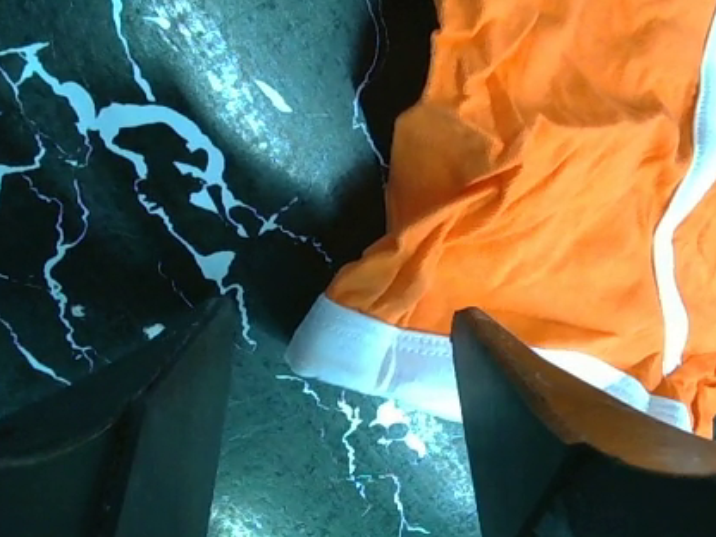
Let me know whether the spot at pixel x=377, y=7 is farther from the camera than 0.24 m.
no
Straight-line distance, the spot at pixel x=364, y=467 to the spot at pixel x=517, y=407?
approximately 0.108 m
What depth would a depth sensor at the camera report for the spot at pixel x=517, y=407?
approximately 0.093 m
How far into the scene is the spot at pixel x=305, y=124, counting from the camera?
approximately 0.148 m
